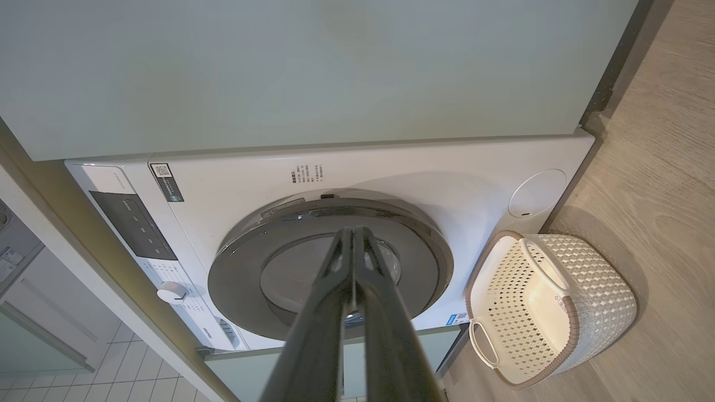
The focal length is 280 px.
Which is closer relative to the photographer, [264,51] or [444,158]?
[264,51]

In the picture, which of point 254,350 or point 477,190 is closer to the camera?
point 477,190

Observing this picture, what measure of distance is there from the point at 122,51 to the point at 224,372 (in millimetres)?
811

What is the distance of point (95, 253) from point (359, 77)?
503 millimetres

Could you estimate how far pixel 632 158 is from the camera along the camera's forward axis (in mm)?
398

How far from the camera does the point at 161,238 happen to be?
42.3cm

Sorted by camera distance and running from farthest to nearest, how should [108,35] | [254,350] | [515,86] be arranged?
[254,350] → [515,86] → [108,35]

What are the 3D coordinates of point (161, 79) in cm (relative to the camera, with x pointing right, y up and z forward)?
(-20.8, 13.2, 28.3)

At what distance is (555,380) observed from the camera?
0.569 metres

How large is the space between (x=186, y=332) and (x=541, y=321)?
82.8 cm

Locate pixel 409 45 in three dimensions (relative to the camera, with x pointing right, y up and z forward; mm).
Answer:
(61, 178, 303)

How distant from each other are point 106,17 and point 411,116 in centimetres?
33.6

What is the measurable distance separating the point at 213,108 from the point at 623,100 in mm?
599

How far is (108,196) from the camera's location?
0.371m

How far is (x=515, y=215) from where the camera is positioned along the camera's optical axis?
20.19 inches

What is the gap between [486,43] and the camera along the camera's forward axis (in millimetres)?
313

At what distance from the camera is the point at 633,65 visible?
15.08 inches

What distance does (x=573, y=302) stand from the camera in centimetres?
37.2

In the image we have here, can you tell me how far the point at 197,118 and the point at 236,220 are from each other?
0.166 meters

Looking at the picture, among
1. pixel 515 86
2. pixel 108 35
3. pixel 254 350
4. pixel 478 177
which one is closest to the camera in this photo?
pixel 108 35

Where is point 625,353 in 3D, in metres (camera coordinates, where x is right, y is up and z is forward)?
(0.440, -0.246, 0.415)

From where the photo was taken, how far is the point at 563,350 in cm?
38.6

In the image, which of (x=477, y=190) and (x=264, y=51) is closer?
(x=264, y=51)
